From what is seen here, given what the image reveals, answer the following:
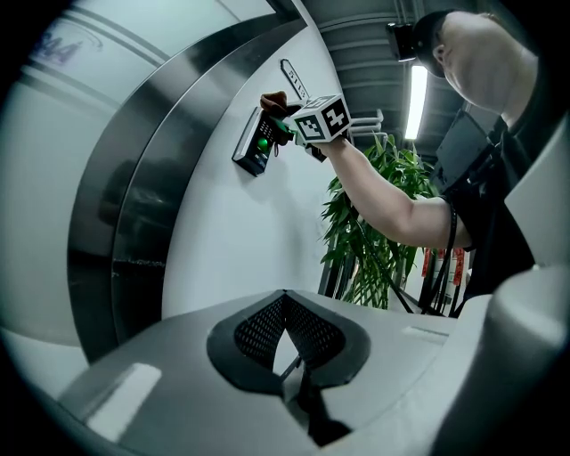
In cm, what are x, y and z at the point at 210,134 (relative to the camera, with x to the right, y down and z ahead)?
(-13.5, -16.8, 19.7)

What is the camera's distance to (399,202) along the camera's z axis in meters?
0.24

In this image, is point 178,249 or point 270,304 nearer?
point 270,304

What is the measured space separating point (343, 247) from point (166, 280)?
739mm

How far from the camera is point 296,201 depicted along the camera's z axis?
0.53 m

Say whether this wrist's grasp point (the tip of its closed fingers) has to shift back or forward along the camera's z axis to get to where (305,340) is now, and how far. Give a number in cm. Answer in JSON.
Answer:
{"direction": "back", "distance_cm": 3.2}

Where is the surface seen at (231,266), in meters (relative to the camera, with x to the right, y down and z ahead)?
(-0.131, 0.098, 0.305)

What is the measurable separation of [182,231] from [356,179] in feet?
1.17

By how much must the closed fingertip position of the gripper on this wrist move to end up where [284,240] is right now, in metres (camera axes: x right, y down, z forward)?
(-0.011, -0.003, 0.376)

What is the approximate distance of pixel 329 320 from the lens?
0.06 m

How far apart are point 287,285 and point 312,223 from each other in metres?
0.33

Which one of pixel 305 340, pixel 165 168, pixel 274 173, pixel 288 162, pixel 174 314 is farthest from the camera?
pixel 288 162

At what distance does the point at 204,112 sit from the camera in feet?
0.58

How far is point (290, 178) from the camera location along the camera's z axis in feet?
1.58

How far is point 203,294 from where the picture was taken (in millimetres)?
246

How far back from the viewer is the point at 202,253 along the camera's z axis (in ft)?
0.80

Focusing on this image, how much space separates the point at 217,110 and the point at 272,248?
0.39 m

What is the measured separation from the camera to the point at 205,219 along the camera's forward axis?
0.806ft

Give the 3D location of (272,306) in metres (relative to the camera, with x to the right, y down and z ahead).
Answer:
(-0.009, 0.059, 0.090)

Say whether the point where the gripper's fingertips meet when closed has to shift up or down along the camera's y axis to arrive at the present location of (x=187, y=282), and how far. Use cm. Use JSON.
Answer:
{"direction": "down", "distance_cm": 5.7}

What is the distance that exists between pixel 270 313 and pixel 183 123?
28.7 cm

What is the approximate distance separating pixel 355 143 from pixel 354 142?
0.144 feet

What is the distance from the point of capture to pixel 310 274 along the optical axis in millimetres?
745

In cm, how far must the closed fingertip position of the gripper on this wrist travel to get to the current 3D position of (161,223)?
20.6

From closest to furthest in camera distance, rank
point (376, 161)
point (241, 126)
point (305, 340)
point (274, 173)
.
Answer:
1. point (305, 340)
2. point (241, 126)
3. point (274, 173)
4. point (376, 161)

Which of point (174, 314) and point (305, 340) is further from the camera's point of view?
point (174, 314)

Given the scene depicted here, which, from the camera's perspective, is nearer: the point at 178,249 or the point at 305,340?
the point at 305,340
